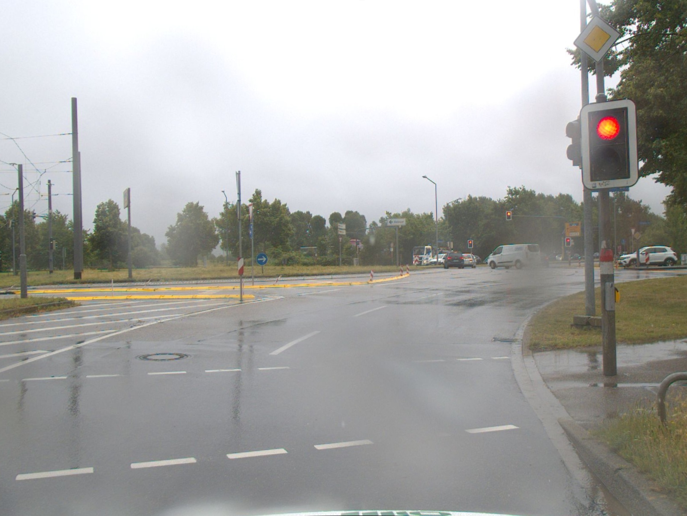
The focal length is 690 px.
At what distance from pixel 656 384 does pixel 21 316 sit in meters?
13.7

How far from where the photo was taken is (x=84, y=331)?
43.7 ft

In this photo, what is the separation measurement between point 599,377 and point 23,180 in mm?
16012

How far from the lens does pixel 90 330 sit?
1360cm

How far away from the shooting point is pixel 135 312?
1709 centimetres

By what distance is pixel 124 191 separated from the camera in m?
32.6

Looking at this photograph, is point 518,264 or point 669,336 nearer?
point 669,336

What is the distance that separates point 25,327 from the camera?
1380 centimetres

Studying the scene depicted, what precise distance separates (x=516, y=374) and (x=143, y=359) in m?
5.14

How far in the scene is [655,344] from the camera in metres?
11.5

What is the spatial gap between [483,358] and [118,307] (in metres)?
11.3

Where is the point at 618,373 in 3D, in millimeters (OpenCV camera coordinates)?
(3363, 1335, 8398)

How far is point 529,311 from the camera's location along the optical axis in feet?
55.9

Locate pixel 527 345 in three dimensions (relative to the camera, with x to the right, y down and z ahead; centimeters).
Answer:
(297, 134, 1109)

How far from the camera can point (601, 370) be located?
8.75 m

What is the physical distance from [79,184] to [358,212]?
705 inches

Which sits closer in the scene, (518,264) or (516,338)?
(516,338)

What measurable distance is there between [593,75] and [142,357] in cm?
705

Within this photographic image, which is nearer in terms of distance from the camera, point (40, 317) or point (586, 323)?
point (586, 323)

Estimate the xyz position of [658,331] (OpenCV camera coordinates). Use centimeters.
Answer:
(543, 121, 1183)

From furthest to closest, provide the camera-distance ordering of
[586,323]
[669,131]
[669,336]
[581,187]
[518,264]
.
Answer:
1. [518,264]
2. [669,131]
3. [586,323]
4. [669,336]
5. [581,187]

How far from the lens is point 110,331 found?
1327 cm

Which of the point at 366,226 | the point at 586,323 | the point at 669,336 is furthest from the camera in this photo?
the point at 366,226
